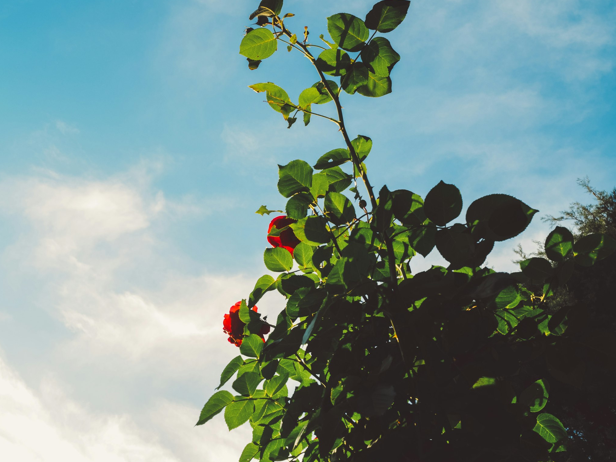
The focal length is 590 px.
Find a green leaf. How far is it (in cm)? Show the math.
Location: (498, 216)
Edge pixels: (464, 217), (535, 213)
Size in the image = √((535 − 464)² + (217 − 213)²) = 71 px
True size ≈ 6.0 cm
Distance = focal length × true size / size in the image = 590 × 6.0 / 71 = 49.9 cm
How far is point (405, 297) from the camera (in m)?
0.500
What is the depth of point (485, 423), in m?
0.465
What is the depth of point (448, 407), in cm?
45.9
